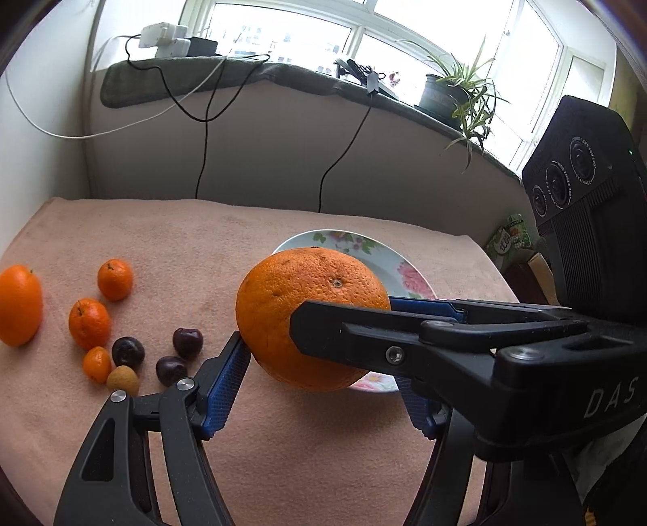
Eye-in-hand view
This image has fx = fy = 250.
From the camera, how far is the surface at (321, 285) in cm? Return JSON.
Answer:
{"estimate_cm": 10}
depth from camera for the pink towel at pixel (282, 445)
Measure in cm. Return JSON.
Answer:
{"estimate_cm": 14}
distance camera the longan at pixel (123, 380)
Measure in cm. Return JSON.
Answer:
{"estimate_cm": 11}
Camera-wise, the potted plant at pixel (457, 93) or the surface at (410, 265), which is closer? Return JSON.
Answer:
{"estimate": "surface at (410, 265)"}
